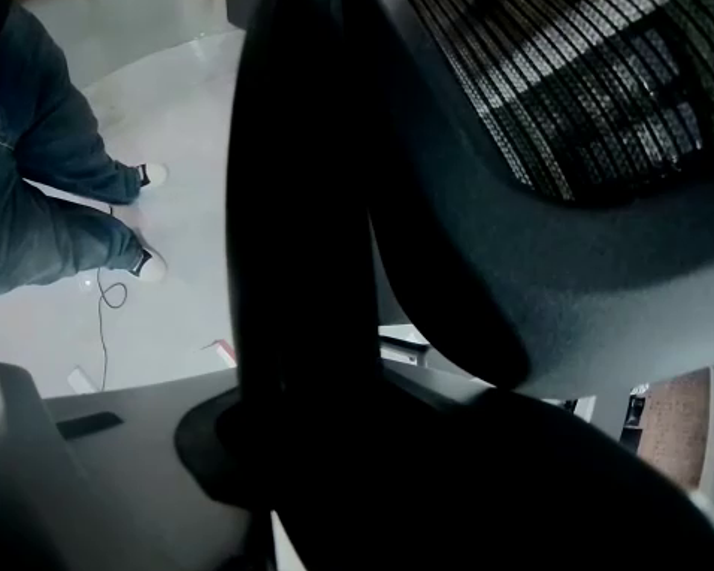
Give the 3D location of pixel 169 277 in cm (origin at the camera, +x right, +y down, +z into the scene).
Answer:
(-78.9, -0.8, 78.6)

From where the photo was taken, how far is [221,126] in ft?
2.821

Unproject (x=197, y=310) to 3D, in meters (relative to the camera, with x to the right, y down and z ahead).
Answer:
(-0.669, 0.125, 0.842)

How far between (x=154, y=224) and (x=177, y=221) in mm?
106

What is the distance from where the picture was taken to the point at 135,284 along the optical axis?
28.13 inches

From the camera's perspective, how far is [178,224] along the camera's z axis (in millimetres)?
797

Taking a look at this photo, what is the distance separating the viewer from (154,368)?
74.8 centimetres

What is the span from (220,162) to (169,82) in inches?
24.30

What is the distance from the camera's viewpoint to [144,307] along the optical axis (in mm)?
735

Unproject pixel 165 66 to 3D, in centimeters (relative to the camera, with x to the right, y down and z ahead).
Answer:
(-100.6, -111.2, 60.2)

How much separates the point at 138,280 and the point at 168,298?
157mm

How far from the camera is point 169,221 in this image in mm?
778

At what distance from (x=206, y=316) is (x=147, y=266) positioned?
325 mm

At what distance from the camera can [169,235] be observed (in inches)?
30.75

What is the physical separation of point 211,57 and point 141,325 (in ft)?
5.022

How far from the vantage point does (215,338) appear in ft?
2.872

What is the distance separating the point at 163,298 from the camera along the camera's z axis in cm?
77.4

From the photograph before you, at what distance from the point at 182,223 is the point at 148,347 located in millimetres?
561
